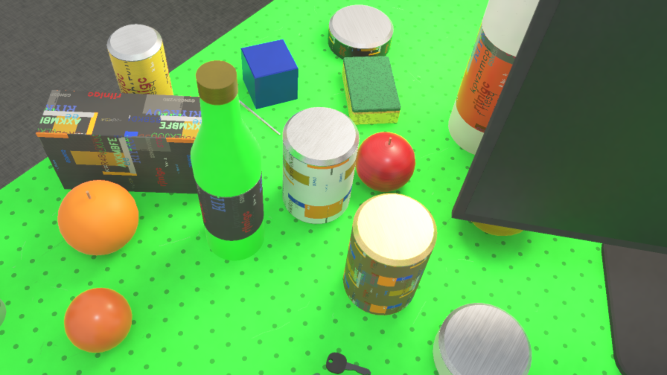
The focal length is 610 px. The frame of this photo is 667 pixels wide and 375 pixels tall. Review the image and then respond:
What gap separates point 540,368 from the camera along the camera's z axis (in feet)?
1.88

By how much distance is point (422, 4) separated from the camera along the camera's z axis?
876mm

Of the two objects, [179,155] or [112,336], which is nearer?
[112,336]

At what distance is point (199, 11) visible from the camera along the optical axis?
213.6 cm

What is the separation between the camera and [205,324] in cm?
57.6

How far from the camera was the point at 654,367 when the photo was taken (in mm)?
571

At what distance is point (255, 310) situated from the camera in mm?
587

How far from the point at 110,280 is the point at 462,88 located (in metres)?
0.43

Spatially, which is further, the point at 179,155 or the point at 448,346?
the point at 179,155

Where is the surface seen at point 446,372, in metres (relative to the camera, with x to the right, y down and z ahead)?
(0.101, 0.165, 0.542)

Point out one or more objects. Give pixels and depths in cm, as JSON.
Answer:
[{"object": "can", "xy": [388, 253], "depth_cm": 50.8}, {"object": "key", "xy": [343, 364], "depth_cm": 55.8}, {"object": "bottle", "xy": [227, 167], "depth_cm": 49.7}]

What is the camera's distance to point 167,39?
6.696 feet

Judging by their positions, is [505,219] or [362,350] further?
[362,350]

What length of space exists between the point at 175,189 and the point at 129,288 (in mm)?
117

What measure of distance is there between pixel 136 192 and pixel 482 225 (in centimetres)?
37.0

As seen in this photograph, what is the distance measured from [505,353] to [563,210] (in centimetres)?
14.2

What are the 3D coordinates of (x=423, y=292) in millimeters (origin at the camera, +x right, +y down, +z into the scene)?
(90, 106, 610)

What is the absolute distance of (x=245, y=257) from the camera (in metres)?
0.62
